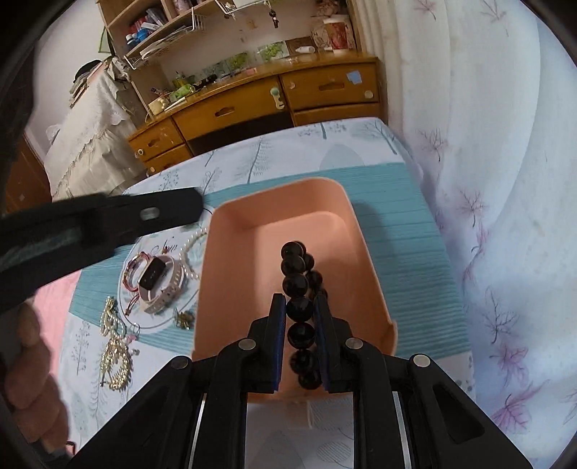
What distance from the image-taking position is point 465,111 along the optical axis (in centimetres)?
21.4

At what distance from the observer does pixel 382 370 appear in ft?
0.21

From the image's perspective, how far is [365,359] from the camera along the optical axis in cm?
6.9

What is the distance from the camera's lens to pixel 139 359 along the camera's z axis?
8.68 inches

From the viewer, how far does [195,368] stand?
6.8 centimetres

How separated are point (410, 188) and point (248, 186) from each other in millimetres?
249

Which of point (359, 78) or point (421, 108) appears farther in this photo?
point (359, 78)

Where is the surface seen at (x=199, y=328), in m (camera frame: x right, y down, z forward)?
(-0.085, 0.069, 0.171)

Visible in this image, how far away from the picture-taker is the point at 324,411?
152 millimetres

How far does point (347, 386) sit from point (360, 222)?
0.694 feet

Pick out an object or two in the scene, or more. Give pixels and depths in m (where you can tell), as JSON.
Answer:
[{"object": "black bead bracelet", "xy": [294, 267]}, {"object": "pink watch", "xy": [159, 281], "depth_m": 0.286}]

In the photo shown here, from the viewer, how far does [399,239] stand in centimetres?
22.7

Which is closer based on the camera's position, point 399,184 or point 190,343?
point 190,343

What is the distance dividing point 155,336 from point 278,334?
0.810 ft

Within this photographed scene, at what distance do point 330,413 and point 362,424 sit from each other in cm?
14.0

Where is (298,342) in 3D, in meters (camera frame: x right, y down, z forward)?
(0.001, 0.053, 0.118)

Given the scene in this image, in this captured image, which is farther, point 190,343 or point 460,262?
point 460,262

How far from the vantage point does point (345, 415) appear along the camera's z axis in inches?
5.71
